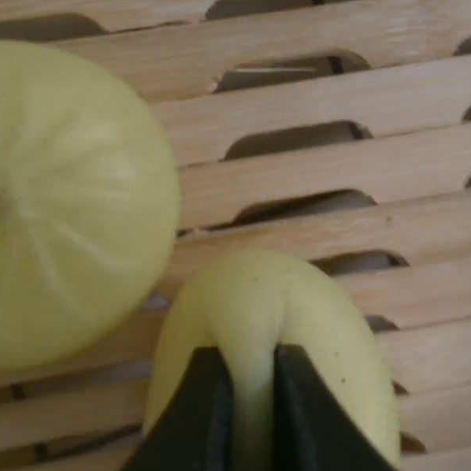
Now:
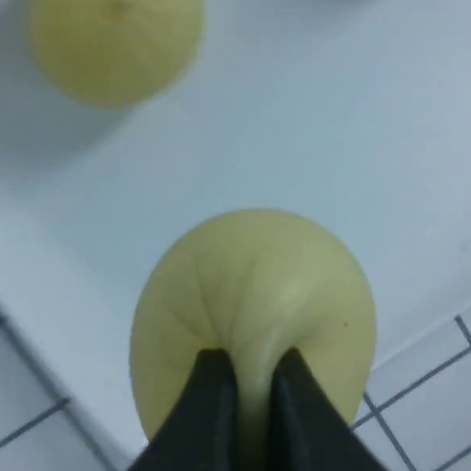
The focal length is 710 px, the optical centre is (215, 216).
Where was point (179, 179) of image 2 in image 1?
out of view
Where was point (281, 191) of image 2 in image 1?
out of view
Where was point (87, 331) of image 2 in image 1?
out of view
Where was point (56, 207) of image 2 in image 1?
out of view
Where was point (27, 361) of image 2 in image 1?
out of view
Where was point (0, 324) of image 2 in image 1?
out of view
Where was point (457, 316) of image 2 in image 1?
out of view
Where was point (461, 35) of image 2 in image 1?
out of view
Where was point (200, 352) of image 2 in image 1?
on the gripper
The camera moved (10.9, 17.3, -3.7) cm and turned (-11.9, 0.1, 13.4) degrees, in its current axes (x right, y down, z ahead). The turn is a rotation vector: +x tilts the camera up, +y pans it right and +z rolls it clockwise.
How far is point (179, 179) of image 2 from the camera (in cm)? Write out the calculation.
In image 1: out of view, so can't triangulate
Depth by eye ~ 25.8 cm
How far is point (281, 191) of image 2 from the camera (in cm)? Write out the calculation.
In image 1: out of view, so can't triangulate
Depth by eye ~ 26.6 cm
